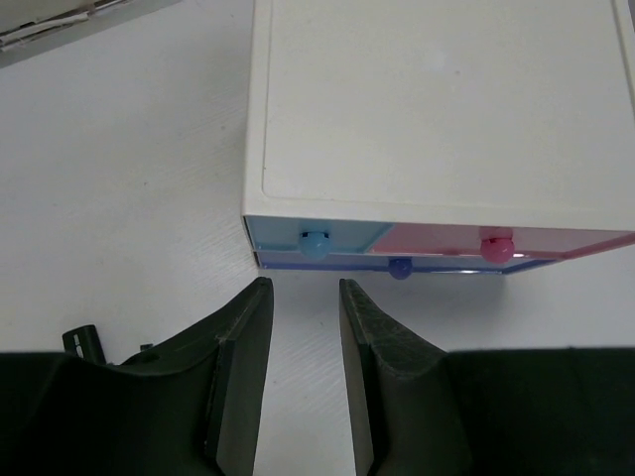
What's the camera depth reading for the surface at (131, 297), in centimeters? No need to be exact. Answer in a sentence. The z-distance from the camera to the surface at (131, 297) is 32cm.
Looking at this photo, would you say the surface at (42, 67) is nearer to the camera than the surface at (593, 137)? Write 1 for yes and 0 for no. 0
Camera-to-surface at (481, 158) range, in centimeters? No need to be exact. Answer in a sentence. From the viewpoint of this photo, the surface at (481, 158) is 20cm away.
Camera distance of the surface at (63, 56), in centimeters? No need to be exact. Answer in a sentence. In camera coordinates, the surface at (63, 56) has a depth of 36cm.
